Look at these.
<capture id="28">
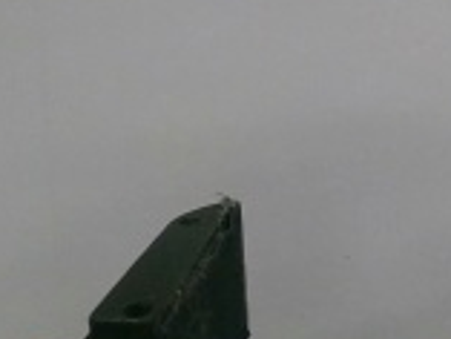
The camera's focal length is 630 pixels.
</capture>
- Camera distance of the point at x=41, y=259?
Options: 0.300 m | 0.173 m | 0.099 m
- 0.173 m
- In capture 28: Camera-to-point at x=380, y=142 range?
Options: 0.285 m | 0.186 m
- 0.186 m
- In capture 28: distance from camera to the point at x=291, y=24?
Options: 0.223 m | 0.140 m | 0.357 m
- 0.223 m
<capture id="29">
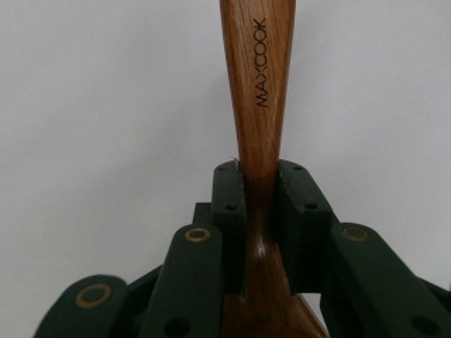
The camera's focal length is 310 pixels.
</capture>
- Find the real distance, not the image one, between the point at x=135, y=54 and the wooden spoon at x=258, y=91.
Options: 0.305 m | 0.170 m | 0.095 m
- 0.095 m
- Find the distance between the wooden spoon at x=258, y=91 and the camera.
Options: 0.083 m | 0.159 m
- 0.083 m
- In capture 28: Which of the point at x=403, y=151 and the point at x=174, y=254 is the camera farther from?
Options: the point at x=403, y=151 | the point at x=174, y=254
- the point at x=403, y=151
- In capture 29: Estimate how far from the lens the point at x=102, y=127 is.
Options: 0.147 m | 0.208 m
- 0.147 m
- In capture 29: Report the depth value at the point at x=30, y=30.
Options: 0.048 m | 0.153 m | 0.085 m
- 0.153 m
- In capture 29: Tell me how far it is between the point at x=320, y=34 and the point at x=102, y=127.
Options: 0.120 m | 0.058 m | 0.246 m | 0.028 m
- 0.120 m
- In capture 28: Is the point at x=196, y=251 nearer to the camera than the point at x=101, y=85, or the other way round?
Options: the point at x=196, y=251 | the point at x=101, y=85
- the point at x=196, y=251
